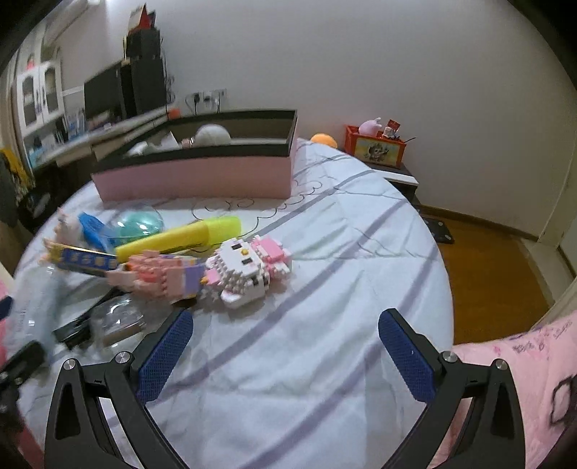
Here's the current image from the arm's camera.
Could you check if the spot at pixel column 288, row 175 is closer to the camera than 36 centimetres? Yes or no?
yes
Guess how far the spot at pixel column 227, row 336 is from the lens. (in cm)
11.8 centimetres
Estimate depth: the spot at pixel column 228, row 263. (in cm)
12.8 centimetres
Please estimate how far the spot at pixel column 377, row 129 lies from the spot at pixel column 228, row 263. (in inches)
48.4 inches
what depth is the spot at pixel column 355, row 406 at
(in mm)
87 millimetres
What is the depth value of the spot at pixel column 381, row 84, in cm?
94.8 centimetres
